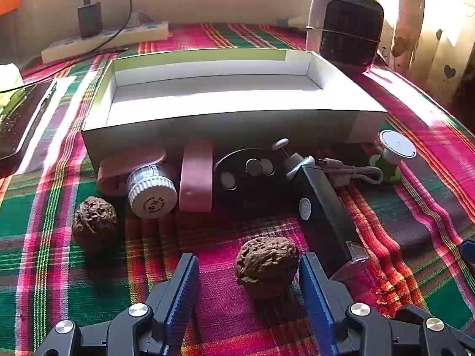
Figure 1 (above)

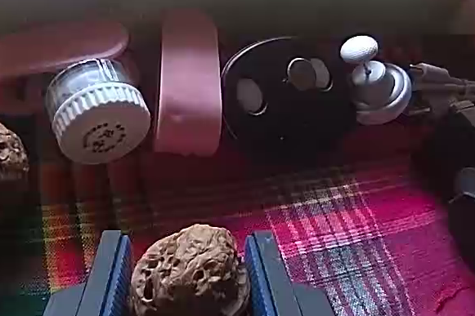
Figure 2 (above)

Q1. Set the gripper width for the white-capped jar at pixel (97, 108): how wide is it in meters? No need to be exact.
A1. 0.03 m

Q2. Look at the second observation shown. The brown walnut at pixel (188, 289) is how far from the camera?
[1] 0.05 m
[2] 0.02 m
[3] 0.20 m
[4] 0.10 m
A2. 4

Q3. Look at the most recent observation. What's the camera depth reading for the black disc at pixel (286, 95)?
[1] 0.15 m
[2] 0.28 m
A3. 1

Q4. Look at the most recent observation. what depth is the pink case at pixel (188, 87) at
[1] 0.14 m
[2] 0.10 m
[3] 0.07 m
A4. 1

